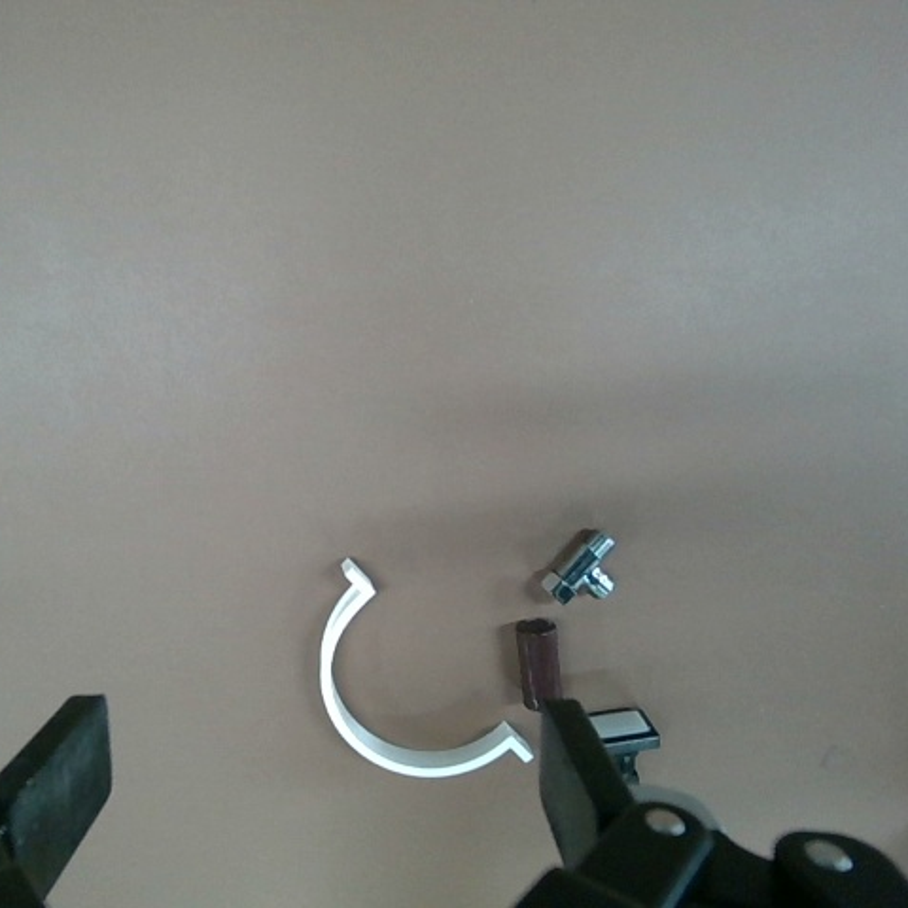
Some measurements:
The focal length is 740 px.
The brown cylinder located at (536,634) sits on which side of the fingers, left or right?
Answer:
right
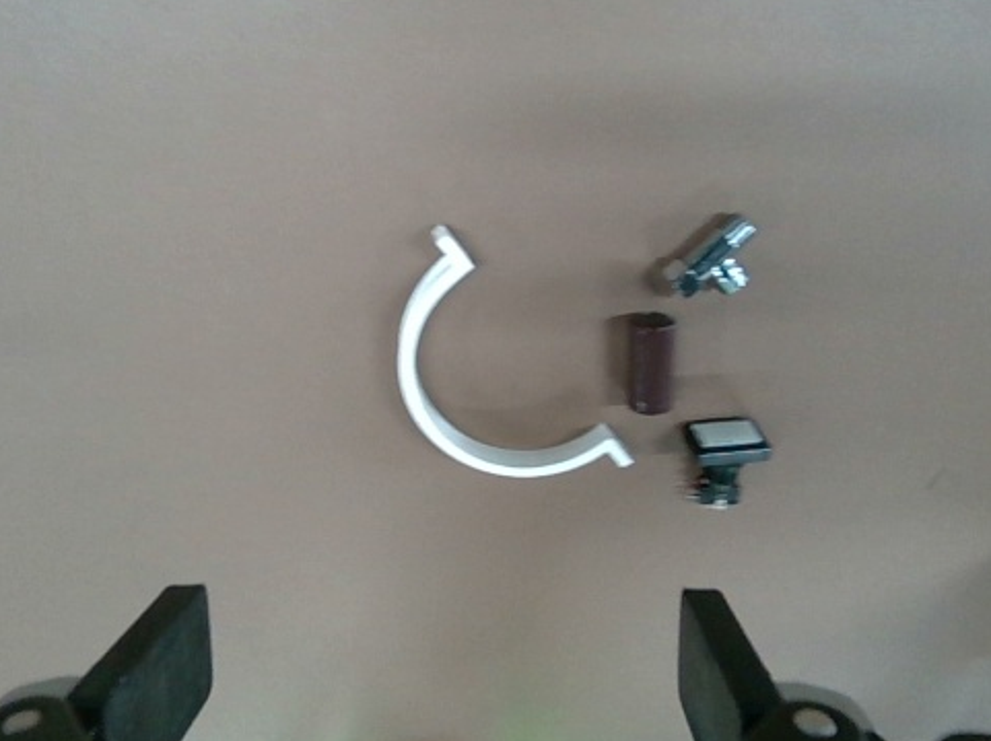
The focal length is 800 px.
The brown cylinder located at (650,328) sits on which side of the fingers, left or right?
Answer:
right
